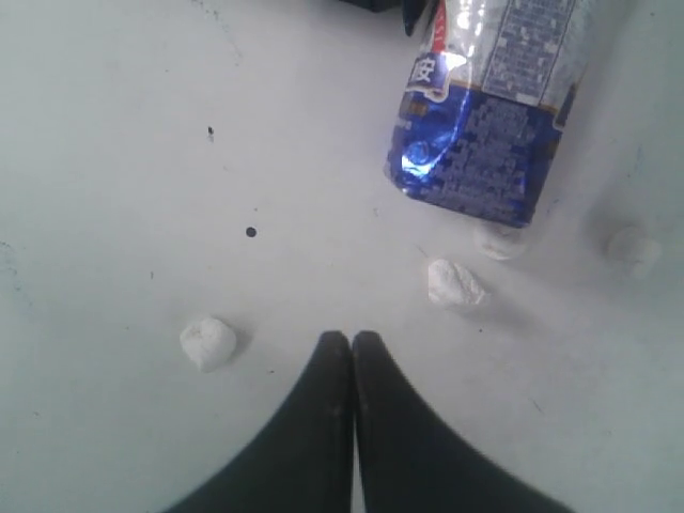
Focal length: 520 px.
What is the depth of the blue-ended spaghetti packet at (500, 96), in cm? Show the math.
Real size ≈ 5.0 cm
Edge pixels: (414, 68), (567, 119)
Size in the image = √((567 - 414)² + (119 - 68)²) = 161 px
Distance from the camera = focal length · real size / size in the image = 520 · 5.0 / 161 = 16.1 cm
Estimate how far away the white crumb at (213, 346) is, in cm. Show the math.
Real size ≈ 2.2 cm
Edge pixels: (192, 323), (227, 362)
Size in the image = √((227 - 192)² + (362 - 323)²) = 52 px
Distance from the camera = focal length · real size / size in the image = 520 · 2.2 / 52 = 22.0 cm
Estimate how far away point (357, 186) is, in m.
0.208
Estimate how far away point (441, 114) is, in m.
0.160
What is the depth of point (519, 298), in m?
0.221
